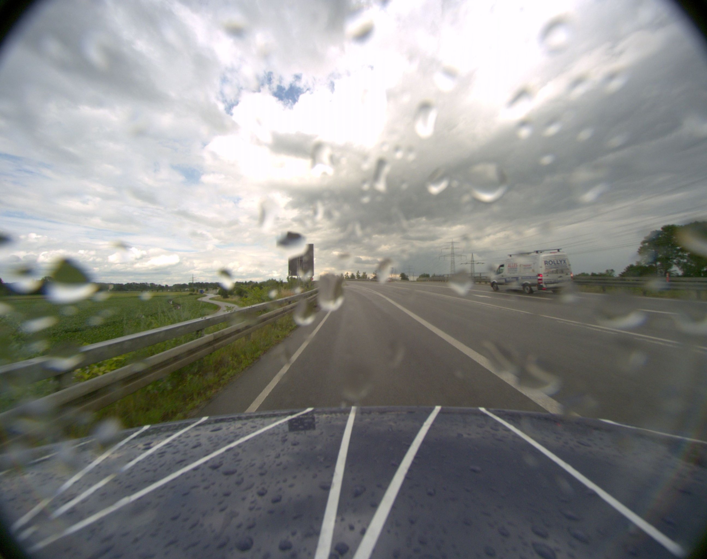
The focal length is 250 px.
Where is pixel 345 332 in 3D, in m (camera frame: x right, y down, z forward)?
(-0.31, 1.57, 7.87)

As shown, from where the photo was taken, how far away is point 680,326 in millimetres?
6769

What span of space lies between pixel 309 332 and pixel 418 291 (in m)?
17.6

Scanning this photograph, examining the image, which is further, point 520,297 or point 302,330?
point 520,297

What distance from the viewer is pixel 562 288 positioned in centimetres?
1296

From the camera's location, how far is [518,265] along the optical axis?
17075 millimetres

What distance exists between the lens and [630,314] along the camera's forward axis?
850 cm

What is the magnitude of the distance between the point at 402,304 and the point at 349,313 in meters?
3.92

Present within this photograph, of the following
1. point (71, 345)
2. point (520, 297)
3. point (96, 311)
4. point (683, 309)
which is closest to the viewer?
point (683, 309)

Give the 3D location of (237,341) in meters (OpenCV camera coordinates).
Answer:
(-2.35, 1.18, 4.96)

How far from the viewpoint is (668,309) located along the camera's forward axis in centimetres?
918

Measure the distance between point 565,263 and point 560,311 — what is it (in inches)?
190

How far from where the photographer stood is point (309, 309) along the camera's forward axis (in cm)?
1402

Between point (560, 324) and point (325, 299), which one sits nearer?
point (560, 324)

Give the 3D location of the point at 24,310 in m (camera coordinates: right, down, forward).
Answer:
(-89.44, 7.67, 67.21)

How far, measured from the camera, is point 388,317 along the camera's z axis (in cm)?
1037

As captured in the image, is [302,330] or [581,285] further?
[581,285]

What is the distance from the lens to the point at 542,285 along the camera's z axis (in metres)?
14.4

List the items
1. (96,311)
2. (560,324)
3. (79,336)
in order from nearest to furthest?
(560,324)
(79,336)
(96,311)

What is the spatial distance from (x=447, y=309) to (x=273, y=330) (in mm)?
7930

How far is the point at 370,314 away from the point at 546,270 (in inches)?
421

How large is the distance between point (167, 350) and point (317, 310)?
448 inches

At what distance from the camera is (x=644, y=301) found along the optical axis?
11134 millimetres
